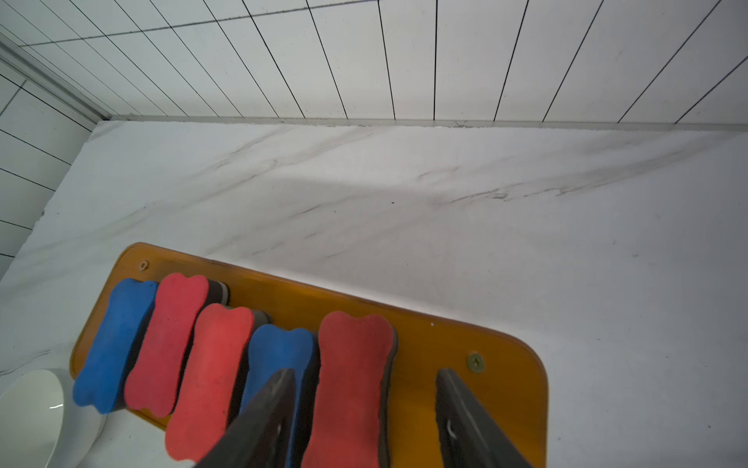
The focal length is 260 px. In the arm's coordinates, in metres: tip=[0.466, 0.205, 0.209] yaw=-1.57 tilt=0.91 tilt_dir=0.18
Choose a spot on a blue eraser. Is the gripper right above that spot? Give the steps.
Blue eraser: at (113, 353)
Going straight down, the gripper lands at: (378, 379)
Error right in the image ≈ -0.163 m
Error up in the image ≈ 0.010 m
Image right, in the arm's axes = (cos(yaw), sin(yaw)) = (cos(-1.57), sin(-1.57)) = (0.001, -1.000)
Image up, in the arm's axes = (-sin(yaw), cos(yaw)) = (1.000, 0.001)
Move = error right * image right + error up * image up = -0.163 * (0.001, -1.000) + 0.010 * (1.000, 0.001) = (0.010, 0.163) m
New position = tip + move = (0.466, 0.205) + (0.010, 0.163) = (0.476, 0.368) m
Length of the move = sqrt(0.010^2 + 0.163^2) = 0.163 m
Lined up (within 0.02 m)? 0.163 >= 0.02, so no
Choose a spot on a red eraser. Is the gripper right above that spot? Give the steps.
Red eraser: at (357, 342)
Going straight down, the gripper lands at: (378, 379)
Error right in the image ≈ -0.010 m
Error up in the image ≈ 0.015 m
Image right, in the arm's axes = (cos(yaw), sin(yaw)) = (cos(-1.57), sin(-1.57)) = (0.001, -1.000)
Image up, in the arm's axes = (-sin(yaw), cos(yaw)) = (1.000, 0.001)
Move = error right * image right + error up * image up = -0.010 * (0.001, -1.000) + 0.015 * (1.000, 0.001) = (0.015, 0.010) m
New position = tip + move = (0.466, 0.205) + (0.015, 0.010) = (0.481, 0.215) m
Length of the move = sqrt(0.015^2 + 0.010^2) = 0.018 m
Lined up (within 0.02 m)? 0.018 < 0.02, so yes
